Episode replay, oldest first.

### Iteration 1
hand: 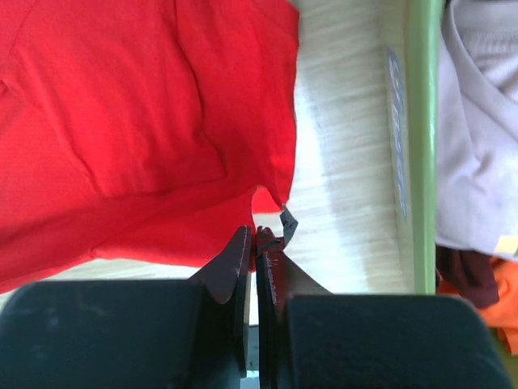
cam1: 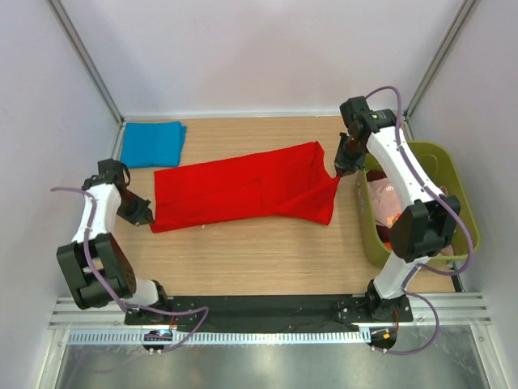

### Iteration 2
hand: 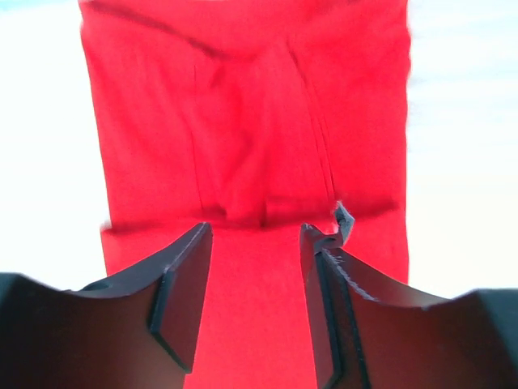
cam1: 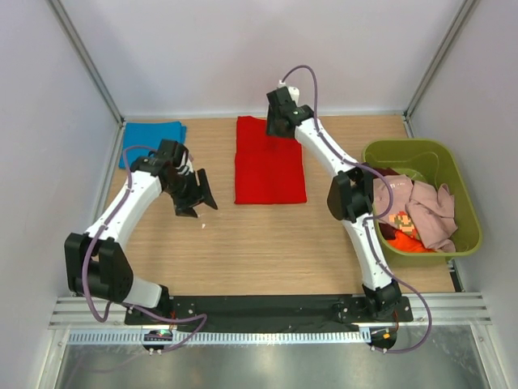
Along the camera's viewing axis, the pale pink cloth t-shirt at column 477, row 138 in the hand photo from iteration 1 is 8.0 inches out.
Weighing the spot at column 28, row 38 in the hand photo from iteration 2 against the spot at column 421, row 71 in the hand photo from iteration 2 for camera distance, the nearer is the spot at column 421, row 71 in the hand photo from iteration 2.
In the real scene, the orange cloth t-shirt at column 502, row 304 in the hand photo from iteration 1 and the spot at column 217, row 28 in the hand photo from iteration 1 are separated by 13.1 inches, point to point.
